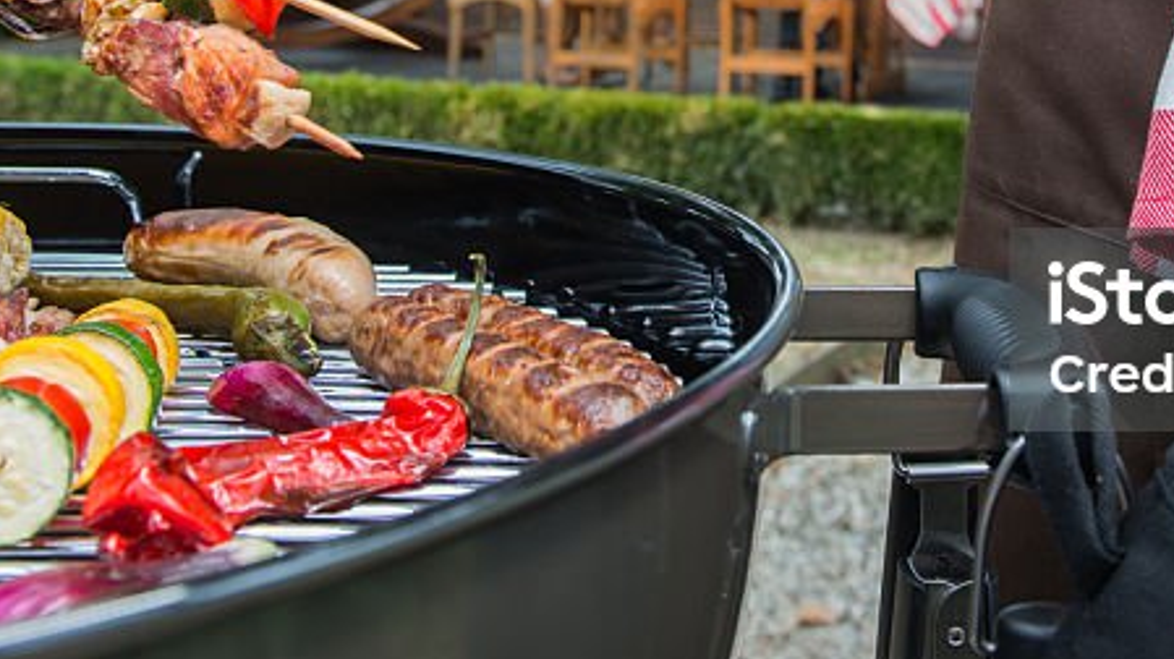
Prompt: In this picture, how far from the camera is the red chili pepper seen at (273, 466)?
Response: approximately 59.5cm

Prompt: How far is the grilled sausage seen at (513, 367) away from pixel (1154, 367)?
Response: approximately 24.9cm

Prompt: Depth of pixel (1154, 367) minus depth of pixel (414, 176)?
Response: approximately -13.0cm

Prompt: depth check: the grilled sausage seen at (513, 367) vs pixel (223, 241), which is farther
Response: pixel (223, 241)

